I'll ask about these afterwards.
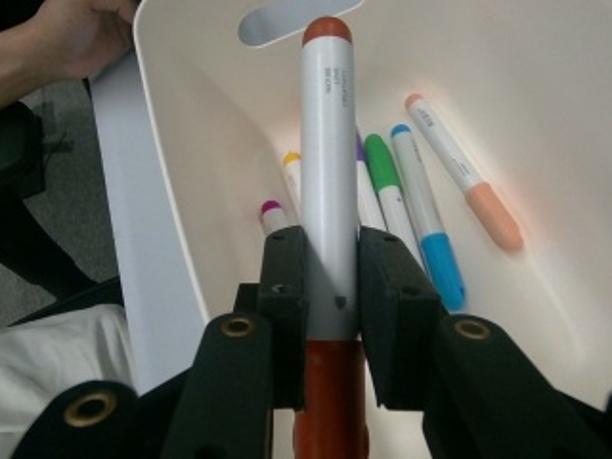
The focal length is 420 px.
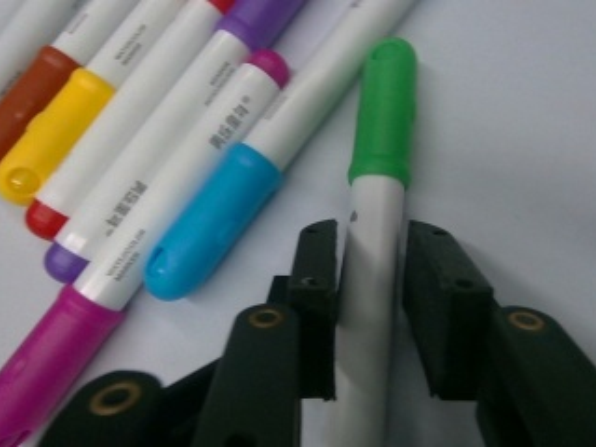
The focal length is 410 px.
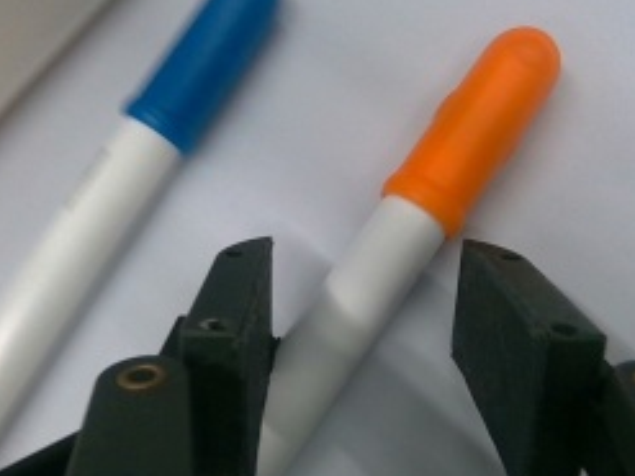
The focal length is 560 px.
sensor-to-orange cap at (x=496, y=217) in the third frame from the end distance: 262 mm.
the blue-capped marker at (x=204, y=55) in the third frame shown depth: 123 mm.
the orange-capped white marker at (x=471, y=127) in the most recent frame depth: 111 mm.
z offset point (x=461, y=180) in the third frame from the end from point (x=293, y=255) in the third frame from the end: 188 mm.
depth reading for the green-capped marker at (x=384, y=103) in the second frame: 99 mm.
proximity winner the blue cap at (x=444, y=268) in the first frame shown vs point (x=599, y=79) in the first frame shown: Point (x=599, y=79) in the first frame shown.
